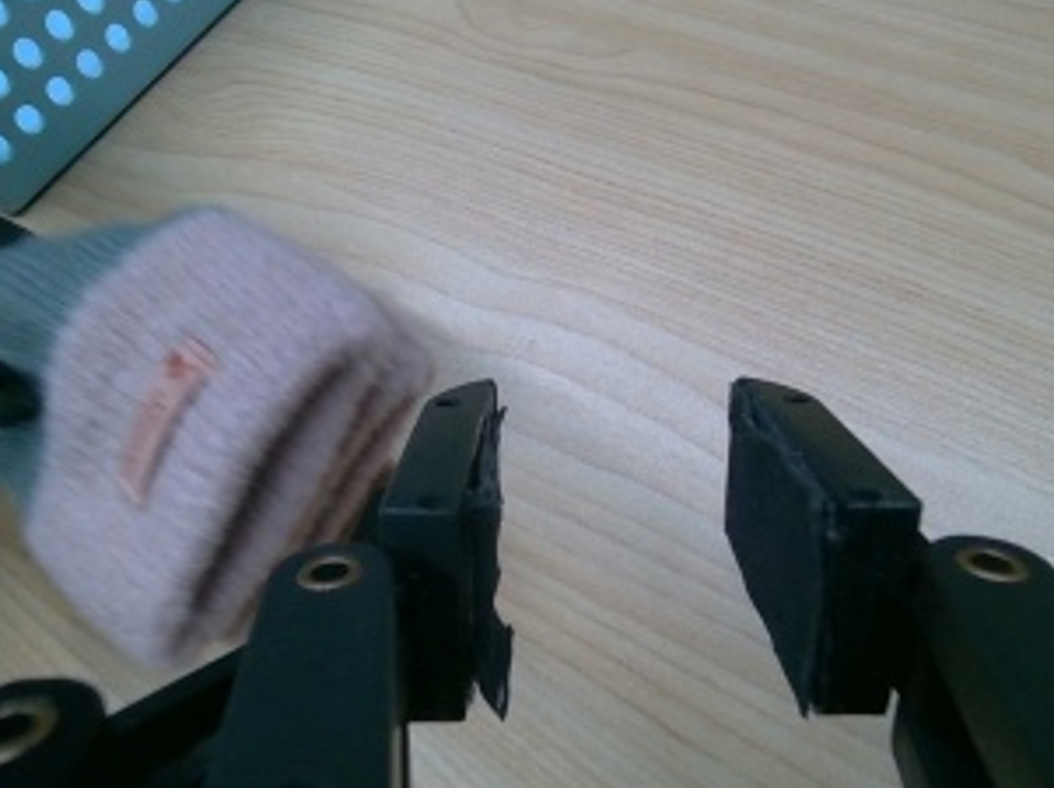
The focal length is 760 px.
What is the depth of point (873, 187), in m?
0.217
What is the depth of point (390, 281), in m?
0.229
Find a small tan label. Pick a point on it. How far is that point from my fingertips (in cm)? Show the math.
Where the fingertips would meet: at (612, 432), depth ≈ 11.2 cm
Small tan label: at (190, 362), depth ≈ 14.9 cm
Forward = object depth - fingertip depth = 14.9 - 11.2 = 3.7 cm
Right of the fingertips ≈ -8.0 cm
Down from the fingertips ≈ -1.2 cm
Straight-line distance = sqrt(forward^2 + right^2 + down^2) = sqrt(3.7^2 + (-8.0)^2 + (-1.2)^2) = 8.9 cm
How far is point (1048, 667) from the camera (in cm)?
5.6
